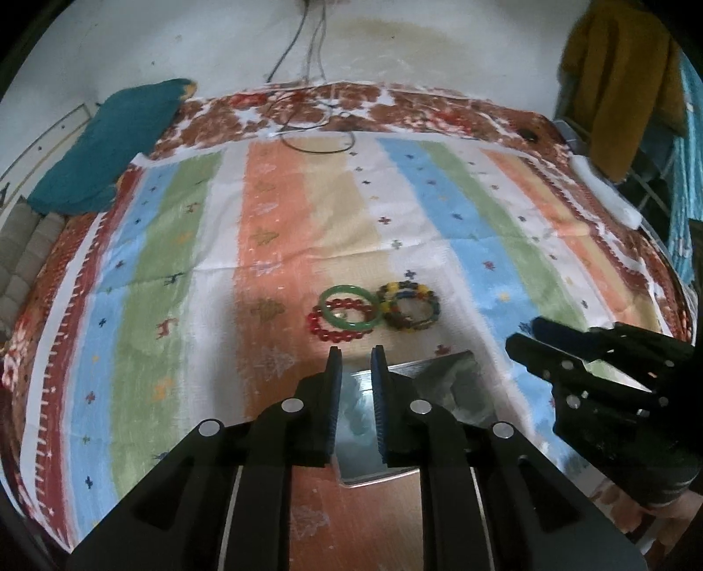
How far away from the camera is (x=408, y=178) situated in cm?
51.0

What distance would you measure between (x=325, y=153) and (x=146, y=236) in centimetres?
40.1

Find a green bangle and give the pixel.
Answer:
(356, 326)

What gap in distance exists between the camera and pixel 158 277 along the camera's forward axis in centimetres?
31.2

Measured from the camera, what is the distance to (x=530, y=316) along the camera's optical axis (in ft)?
1.11

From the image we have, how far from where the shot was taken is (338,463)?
16.6 cm

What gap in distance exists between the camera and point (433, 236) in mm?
408

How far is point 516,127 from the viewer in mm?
810

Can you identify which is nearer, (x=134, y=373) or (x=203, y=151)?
(x=134, y=373)

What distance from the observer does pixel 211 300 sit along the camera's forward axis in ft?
0.98

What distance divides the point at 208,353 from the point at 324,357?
0.425 ft

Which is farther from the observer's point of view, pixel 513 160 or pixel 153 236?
pixel 513 160

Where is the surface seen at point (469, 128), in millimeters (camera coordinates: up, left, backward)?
(557, -388, -750)

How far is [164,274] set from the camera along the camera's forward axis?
1.037ft

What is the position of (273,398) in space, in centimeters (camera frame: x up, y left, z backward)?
(-10.5, 8.0, -24.0)

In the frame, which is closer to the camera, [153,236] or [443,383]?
[443,383]

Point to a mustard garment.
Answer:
[624, 88]

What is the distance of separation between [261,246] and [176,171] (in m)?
0.37

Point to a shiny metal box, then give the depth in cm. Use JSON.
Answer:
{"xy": [440, 382], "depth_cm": 21.1}

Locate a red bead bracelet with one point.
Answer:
(317, 325)

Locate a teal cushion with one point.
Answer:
[110,141]

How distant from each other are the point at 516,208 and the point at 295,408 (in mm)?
612

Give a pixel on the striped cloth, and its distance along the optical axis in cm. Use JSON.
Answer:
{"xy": [440, 211], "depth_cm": 45.2}
